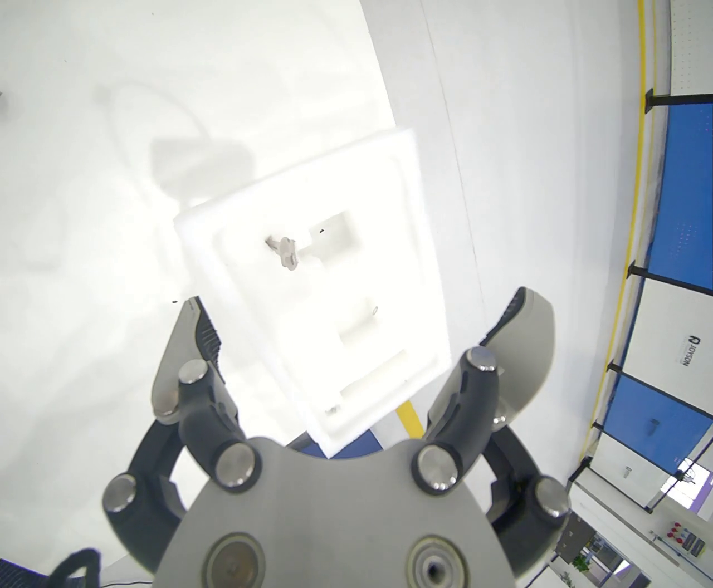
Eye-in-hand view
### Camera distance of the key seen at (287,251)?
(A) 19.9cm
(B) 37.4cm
(A)

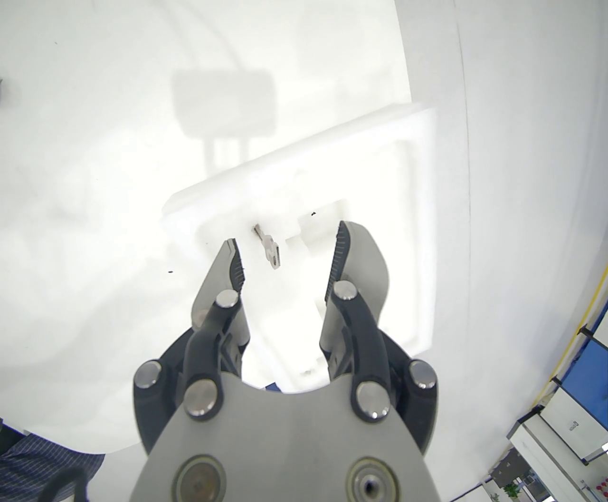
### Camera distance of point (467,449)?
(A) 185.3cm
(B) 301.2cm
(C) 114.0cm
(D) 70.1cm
(B)

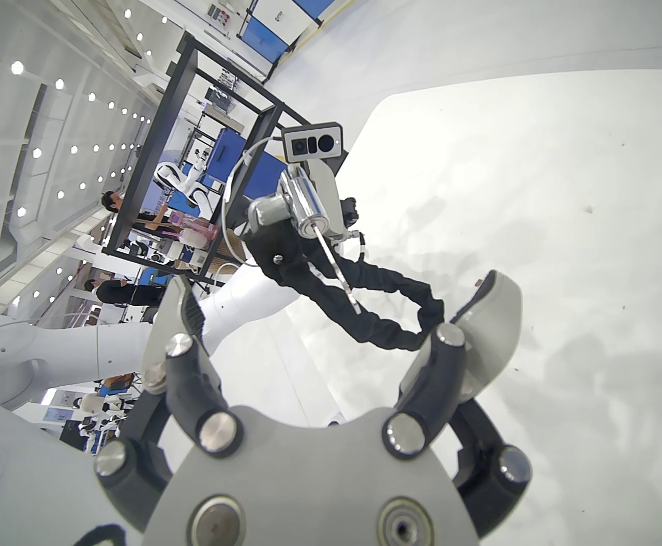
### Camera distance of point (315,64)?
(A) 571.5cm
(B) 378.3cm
(B)

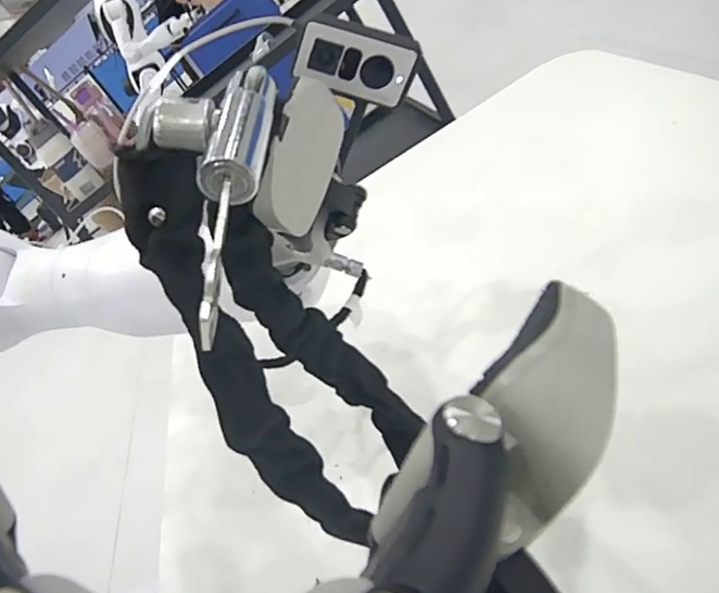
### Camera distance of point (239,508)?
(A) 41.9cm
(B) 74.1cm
(A)

